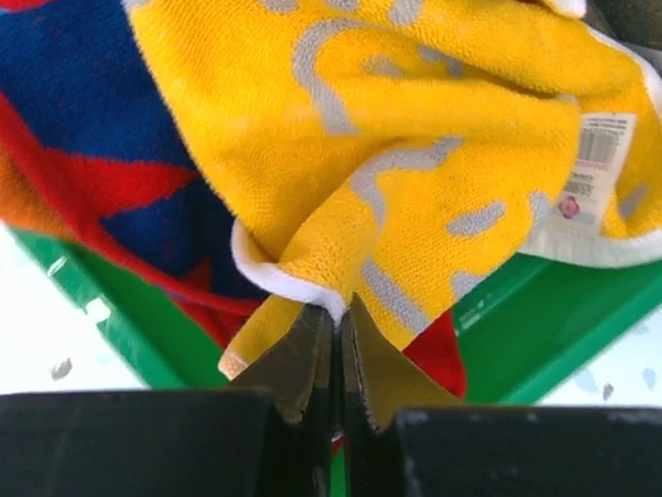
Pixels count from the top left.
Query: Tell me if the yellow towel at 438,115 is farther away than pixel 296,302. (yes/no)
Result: Yes.
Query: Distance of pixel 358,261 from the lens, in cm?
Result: 14.7 centimetres.
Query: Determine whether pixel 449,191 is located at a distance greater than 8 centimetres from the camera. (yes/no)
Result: Yes.
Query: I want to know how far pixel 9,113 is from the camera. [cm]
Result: 14.4 centimetres.
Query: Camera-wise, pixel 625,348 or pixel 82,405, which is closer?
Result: Pixel 82,405.
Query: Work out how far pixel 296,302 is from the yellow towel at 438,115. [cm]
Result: 7.6 centimetres.
